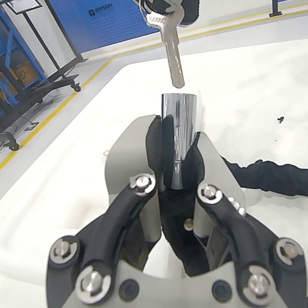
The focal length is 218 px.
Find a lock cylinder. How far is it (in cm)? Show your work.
Pixel: (177, 108)
Opposite edges: (179, 93), (179, 186)
Apparent size = 186 - 93 = 93 px
Physical size: about 5.1 cm
Distance = focal length * physical size / apparent size = 218 * 5.1 / 93 = 12.0 cm
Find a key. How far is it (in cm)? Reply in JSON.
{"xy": [173, 50], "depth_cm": 13.1}
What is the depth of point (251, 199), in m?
0.230
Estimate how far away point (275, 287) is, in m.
0.064
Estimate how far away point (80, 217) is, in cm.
23.1
